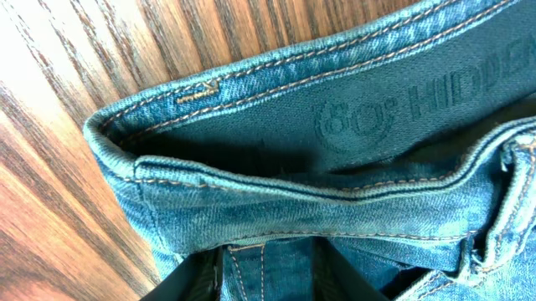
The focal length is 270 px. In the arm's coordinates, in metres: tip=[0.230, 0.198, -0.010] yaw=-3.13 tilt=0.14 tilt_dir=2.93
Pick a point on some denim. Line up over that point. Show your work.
Denim: pixel (348, 141)
Going straight down, the gripper lands at: (266, 247)
Gap right in the picture ≈ 0.023 m
Gap up in the picture ≈ 0.041 m
Picture right, in the arm's axes = (cos(yaw), sin(yaw)) = (cos(-3.13), sin(-3.13)) = (-1.000, -0.012)
Picture up, in the arm's axes = (-sin(yaw), cos(yaw)) = (0.012, -1.000)
Move = gap right × picture right + gap up × picture up = 0.023 × (-1.000, -0.012) + 0.041 × (0.012, -1.000) = (-0.023, -0.041) m
Target = tip + move = (0.230, 0.198) + (-0.023, -0.041) = (0.207, 0.157) m
Distance to move = √((-0.023)² + (-0.041)²) = 0.047 m
Lined up before the move (within 0.02 m)? 0.047 ≥ 0.02, so no
